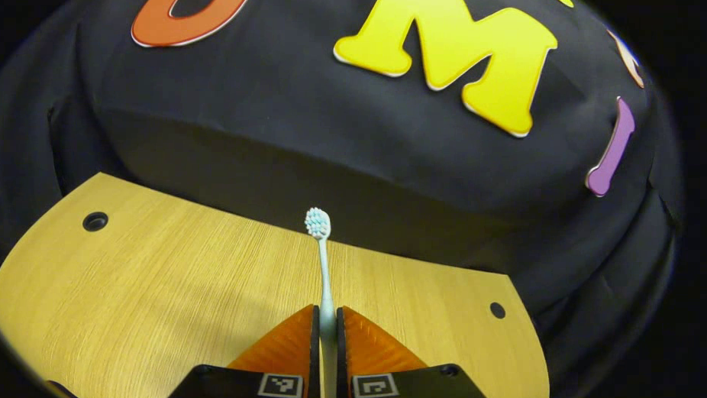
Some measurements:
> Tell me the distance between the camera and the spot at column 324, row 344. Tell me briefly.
Depth: 10.2cm.
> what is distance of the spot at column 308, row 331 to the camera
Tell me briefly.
9.7cm from the camera.
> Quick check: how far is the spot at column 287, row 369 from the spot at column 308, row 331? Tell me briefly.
Roughly 3.4cm.
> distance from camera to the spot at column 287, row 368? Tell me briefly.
Estimated at 6.4cm.
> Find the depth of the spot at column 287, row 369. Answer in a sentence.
Its depth is about 6.3cm.
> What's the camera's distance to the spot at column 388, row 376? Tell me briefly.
5.8cm.
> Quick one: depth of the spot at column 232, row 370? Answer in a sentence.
I'd estimate 5.3cm.
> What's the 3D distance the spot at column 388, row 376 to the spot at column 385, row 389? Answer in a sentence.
It's about 0.8cm.
